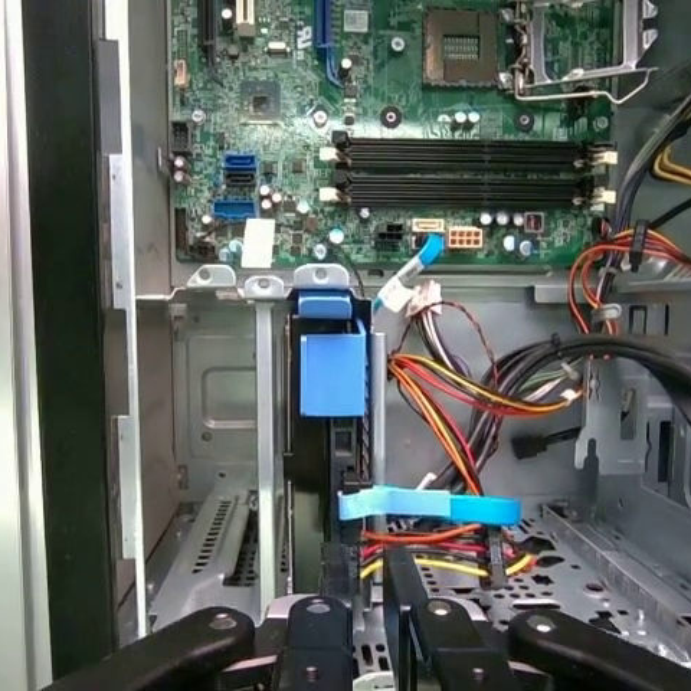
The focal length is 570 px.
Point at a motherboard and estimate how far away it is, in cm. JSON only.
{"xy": [347, 130], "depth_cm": 31.1}
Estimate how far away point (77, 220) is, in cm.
15.7
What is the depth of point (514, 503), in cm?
18.6
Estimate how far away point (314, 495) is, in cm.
18.8
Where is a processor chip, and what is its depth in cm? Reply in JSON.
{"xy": [459, 56], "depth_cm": 31.0}
